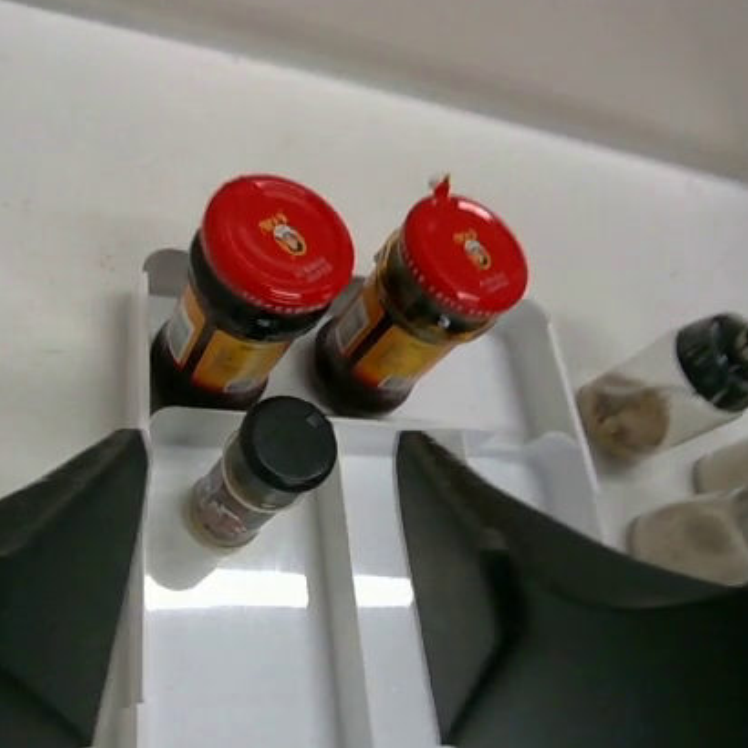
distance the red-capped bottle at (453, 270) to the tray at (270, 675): 20.9 centimeters
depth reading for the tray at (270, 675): 34.1 centimeters
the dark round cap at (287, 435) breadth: 3.9 centimeters
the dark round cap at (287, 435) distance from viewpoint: 28.0 centimeters
